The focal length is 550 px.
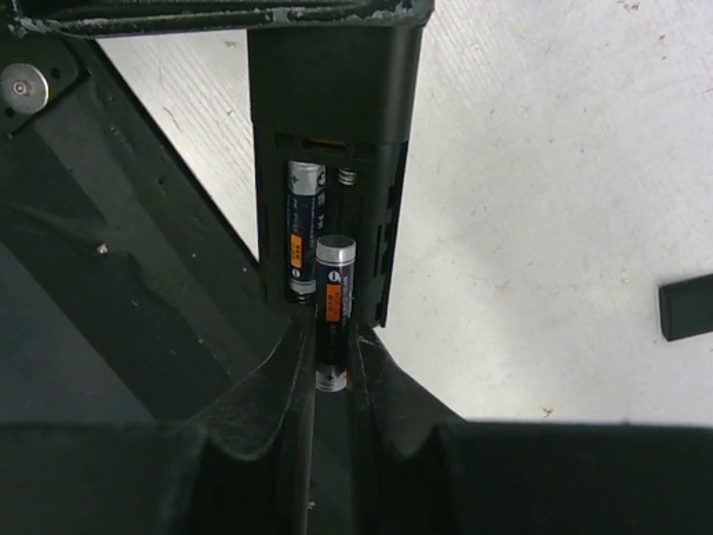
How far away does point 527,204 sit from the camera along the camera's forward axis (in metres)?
0.340

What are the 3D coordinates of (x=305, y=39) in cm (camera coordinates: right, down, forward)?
(-1.1, -4.9, 11.5)

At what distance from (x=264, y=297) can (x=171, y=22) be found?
0.280 ft

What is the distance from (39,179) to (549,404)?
1.231 feet

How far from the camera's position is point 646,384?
0.378 meters

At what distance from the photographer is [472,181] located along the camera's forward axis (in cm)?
33.6

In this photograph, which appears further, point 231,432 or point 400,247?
point 400,247

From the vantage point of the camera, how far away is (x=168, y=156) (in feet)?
1.105

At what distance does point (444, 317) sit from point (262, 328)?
124 mm

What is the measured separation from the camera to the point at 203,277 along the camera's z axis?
1.187ft

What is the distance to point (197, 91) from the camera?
32.3 centimetres

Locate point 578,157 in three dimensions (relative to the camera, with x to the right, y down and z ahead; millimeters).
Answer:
(134, -66, 329)

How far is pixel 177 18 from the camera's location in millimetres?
103

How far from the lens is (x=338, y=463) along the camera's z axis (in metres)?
0.408

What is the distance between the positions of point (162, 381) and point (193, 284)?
0.080m

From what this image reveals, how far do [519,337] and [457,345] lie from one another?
0.137 feet

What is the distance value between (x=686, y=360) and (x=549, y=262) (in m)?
0.121

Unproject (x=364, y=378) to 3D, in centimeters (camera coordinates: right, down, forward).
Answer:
(0.1, 2.0, 9.8)

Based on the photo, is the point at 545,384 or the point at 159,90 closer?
the point at 159,90

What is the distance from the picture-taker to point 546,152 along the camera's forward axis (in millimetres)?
329

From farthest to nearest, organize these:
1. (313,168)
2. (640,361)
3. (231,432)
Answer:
(640,361) → (313,168) → (231,432)

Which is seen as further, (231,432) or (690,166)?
(690,166)

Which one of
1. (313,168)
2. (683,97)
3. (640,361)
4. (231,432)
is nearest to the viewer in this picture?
(231,432)
